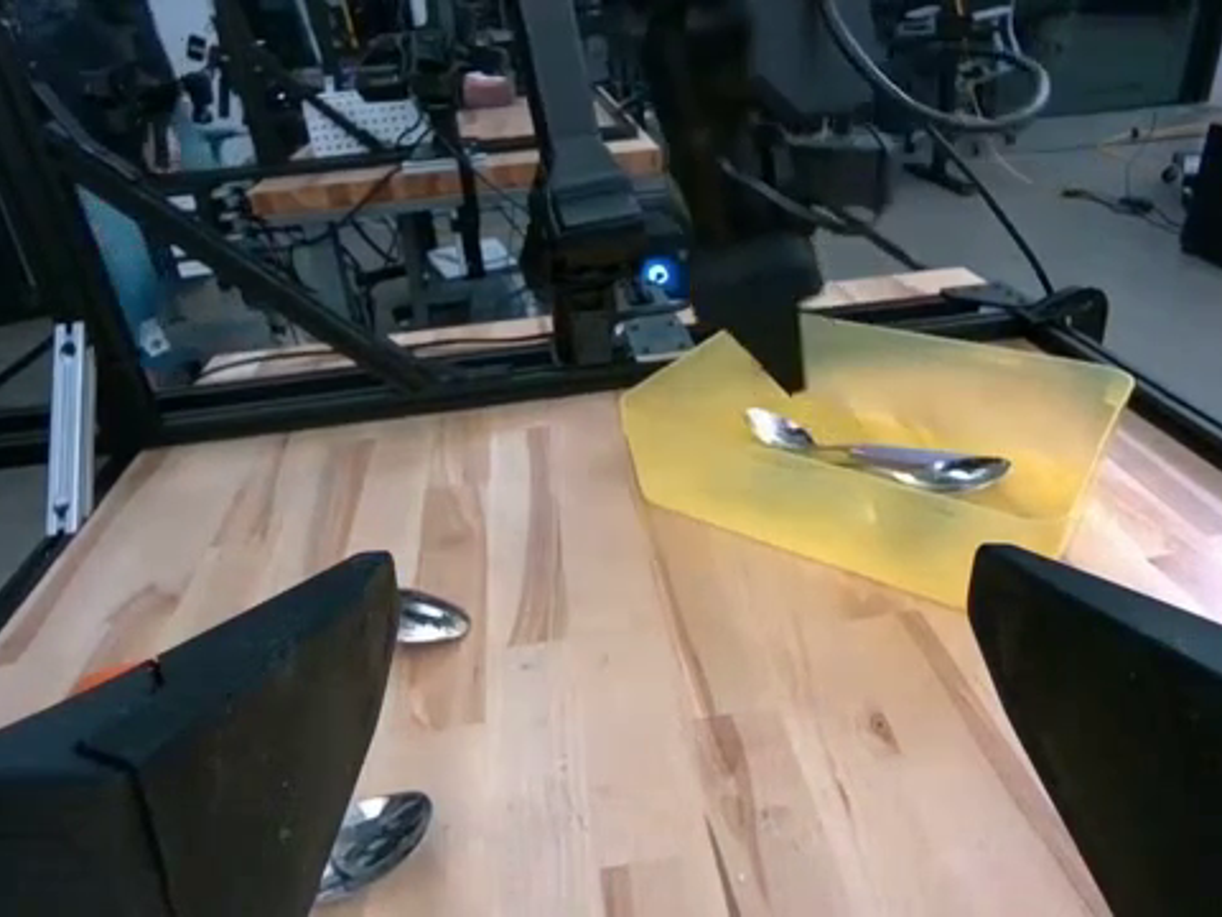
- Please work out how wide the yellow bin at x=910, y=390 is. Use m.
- 0.276 m
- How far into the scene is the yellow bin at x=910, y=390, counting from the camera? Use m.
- 0.572 m
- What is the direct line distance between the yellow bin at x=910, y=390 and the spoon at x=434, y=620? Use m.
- 0.351 m
